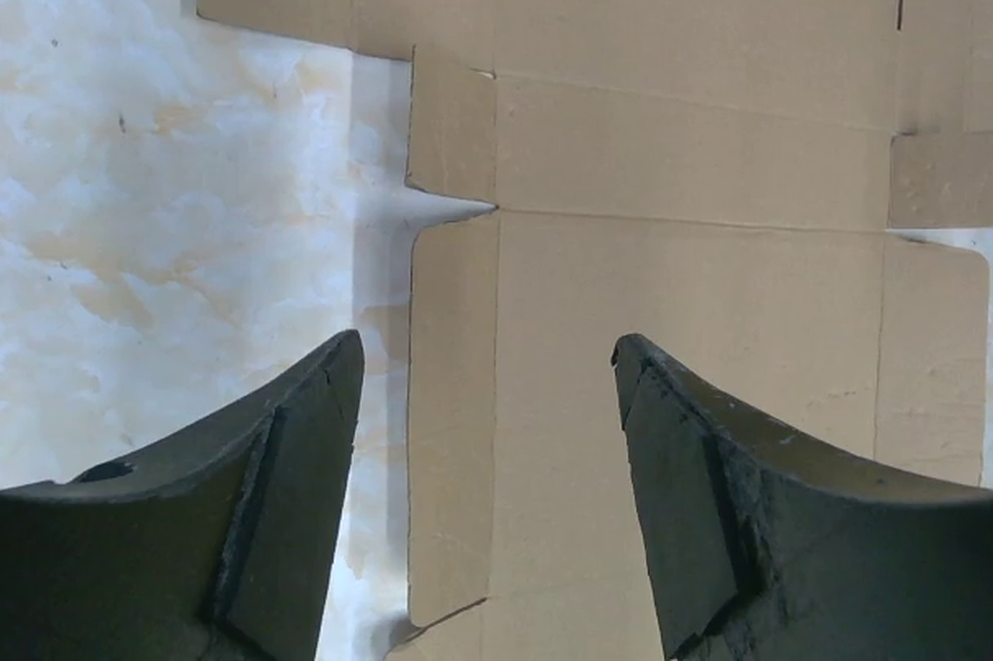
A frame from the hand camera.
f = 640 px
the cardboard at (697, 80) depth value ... 12.9 inches.
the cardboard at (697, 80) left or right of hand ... Right.
